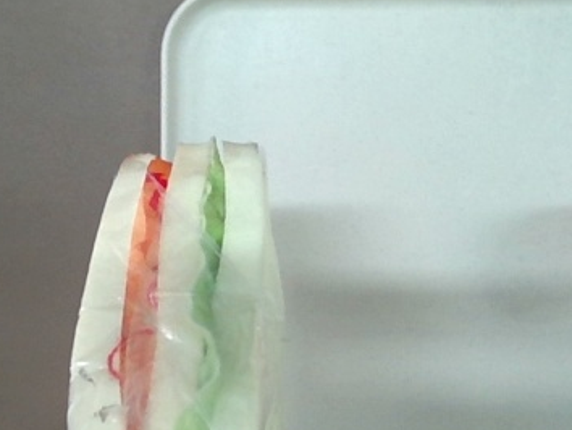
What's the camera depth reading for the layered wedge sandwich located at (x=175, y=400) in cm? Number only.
12.1
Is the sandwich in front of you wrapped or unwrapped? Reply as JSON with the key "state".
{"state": "wrapped"}
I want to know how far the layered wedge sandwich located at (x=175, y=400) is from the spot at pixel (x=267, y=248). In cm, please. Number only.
4.4
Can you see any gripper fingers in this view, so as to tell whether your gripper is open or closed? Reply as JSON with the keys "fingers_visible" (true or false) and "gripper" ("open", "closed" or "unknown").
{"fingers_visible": false, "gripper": "unknown"}
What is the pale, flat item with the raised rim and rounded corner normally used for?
Holding or carrying items
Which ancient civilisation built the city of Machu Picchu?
The Inca civilisation built Machu Picchu.
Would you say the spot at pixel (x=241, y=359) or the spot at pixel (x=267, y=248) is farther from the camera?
spot at pixel (x=267, y=248)
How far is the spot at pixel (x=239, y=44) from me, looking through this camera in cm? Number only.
32.8
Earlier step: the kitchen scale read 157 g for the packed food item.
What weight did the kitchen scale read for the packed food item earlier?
157 g
